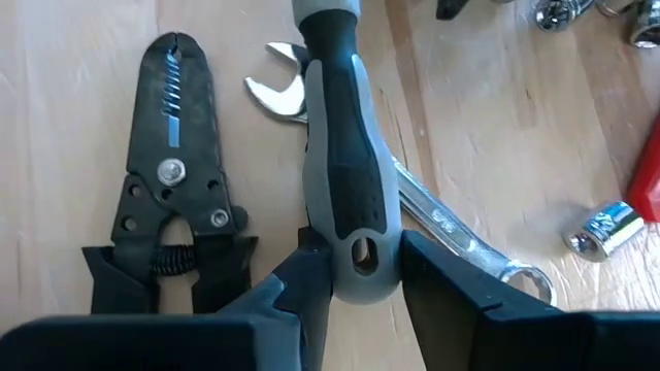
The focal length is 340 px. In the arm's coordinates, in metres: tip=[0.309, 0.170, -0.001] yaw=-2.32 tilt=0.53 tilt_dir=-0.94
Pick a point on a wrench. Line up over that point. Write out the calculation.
Wrench: at (454, 232)
Going straight down, the gripper lands at: (368, 243)
Gap right in the image ≈ 0.035 m
Gap up in the image ≈ 0.004 m
Image right, in the arm's axes = (cos(yaw), sin(yaw)) = (cos(-2.32), sin(-2.32)) = (-0.681, -0.732)
Image up, in the arm's axes = (-sin(yaw), cos(yaw)) = (0.732, -0.681)
Move = gap right × image right + gap up × image up = 0.035 × (-0.681, -0.732) + 0.004 × (0.732, -0.681) = (-0.021, -0.028) m
Target = tip + move = (0.309, 0.170) + (-0.021, -0.028) = (0.288, 0.142) m
Length of the move = √((-0.021)² + (-0.028)²) = 0.035 m
Lined up before moving (within 0.02 m)? 0.035 ≥ 0.02, so no
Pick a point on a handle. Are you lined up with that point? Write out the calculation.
Handle: at (345, 175)
Going straight down, the gripper lands at: (368, 243)
Gap right in the image ≈ -0.010 m
Gap up in the image ≈ 0.019 m
Image right, in the arm's axes = (cos(yaw), sin(yaw)) = (cos(-2.32), sin(-2.32)) = (-0.681, -0.732)
Image up, in the arm's axes = (-sin(yaw), cos(yaw)) = (0.732, -0.681)
Move = gap right × image right + gap up × image up = -0.010 × (-0.681, -0.732) + 0.019 × (0.732, -0.681) = (0.021, -0.006) m
Target = tip + move = (0.309, 0.170) + (0.021, -0.006) = (0.330, 0.164) m
Length of the move = √(0.021² + (-0.006)²) = 0.022 m
Lined up (within 0.02 m)? 0.022 ≥ 0.02, so no
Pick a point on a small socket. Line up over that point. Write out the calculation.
Small socket: at (603, 227)
Going straight down, the gripper lands at: (368, 243)
Gap right in the image ≈ 0.091 m
Gap up in the image ≈ 0.007 m
Image right, in the arm's axes = (cos(yaw), sin(yaw)) = (cos(-2.32), sin(-2.32)) = (-0.681, -0.732)
Image up, in the arm's axes = (-sin(yaw), cos(yaw)) = (0.732, -0.681)
Move = gap right × image right + gap up × image up = 0.091 × (-0.681, -0.732) + 0.007 × (0.732, -0.681) = (-0.057, -0.071) m
Target = tip + move = (0.309, 0.170) + (-0.057, -0.071) = (0.252, 0.099) m
Length of the move = √((-0.057)² + (-0.071)²) = 0.091 m
Lined up before moving (within 0.02 m)? 0.091 ≥ 0.02, so no
